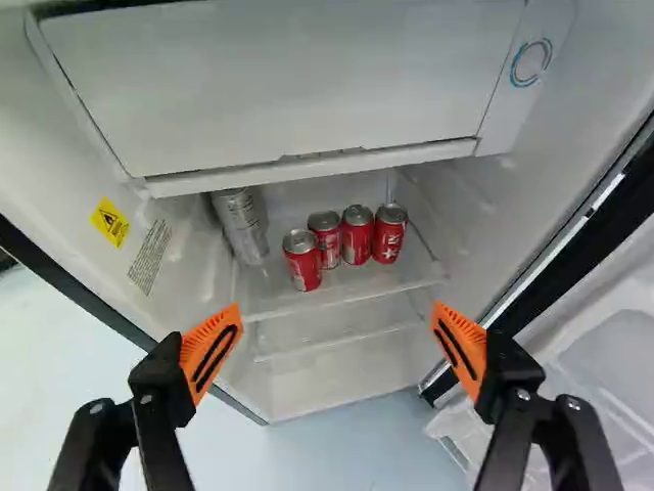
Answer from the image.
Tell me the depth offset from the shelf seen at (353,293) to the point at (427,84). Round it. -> -23 centimetres
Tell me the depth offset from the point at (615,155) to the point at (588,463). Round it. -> -11 centimetres
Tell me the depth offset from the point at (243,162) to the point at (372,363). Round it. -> 49 centimetres
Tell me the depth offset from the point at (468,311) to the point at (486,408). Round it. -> -30 centimetres
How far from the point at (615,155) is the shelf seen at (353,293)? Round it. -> 35 centimetres
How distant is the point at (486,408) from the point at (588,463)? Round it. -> 4 centimetres
